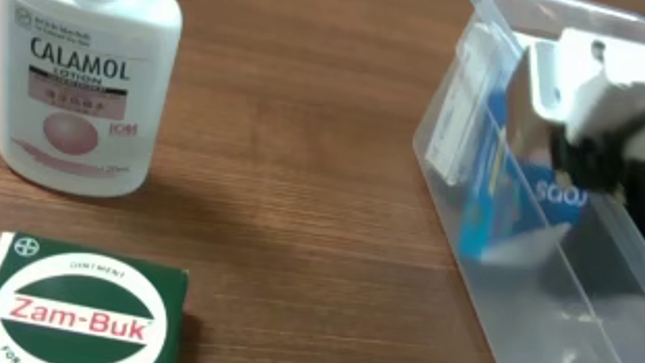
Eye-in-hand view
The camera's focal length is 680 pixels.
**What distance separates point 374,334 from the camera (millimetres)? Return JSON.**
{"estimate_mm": 288}

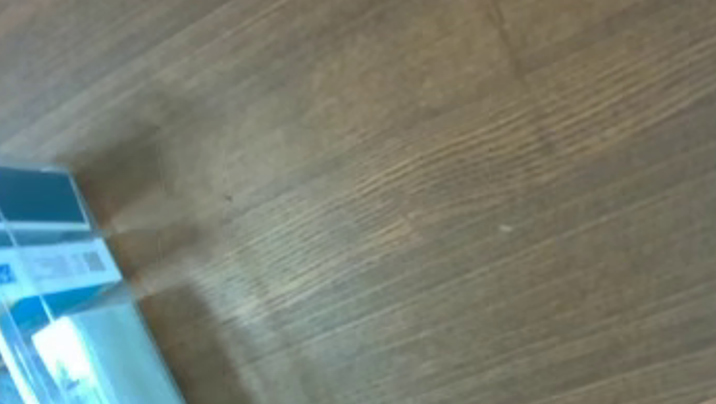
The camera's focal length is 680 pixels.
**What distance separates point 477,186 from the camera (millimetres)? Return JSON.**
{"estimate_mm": 314}

